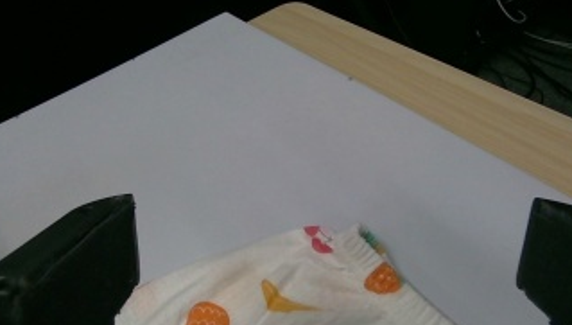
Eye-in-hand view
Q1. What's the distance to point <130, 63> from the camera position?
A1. Approximately 417 millimeters.

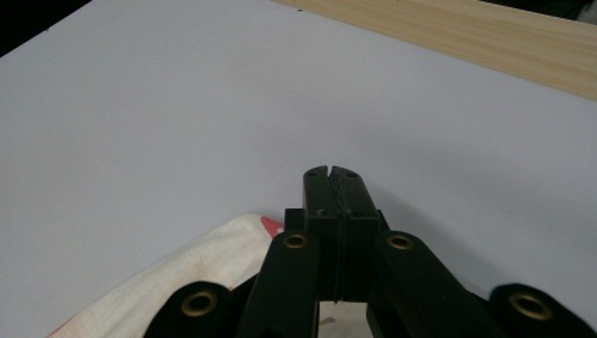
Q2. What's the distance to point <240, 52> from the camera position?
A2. Approximately 217 millimeters.

